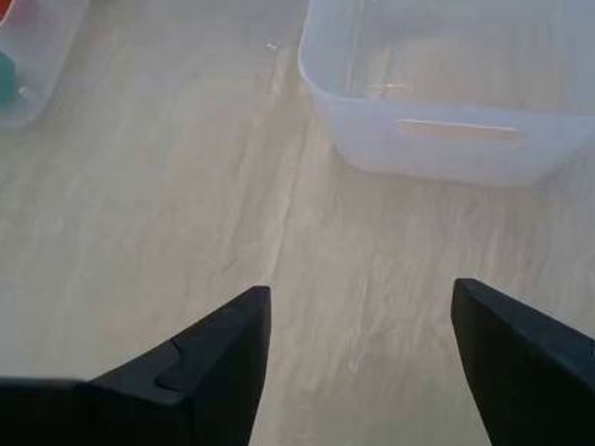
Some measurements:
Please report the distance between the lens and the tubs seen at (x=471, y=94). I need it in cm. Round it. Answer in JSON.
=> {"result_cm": 27}
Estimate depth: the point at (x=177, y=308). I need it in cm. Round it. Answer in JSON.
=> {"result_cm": 26}
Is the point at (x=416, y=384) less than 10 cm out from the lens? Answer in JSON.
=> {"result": false}
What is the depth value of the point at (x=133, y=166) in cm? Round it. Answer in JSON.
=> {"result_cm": 29}
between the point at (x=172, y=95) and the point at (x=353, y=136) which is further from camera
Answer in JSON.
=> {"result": "point at (x=172, y=95)"}
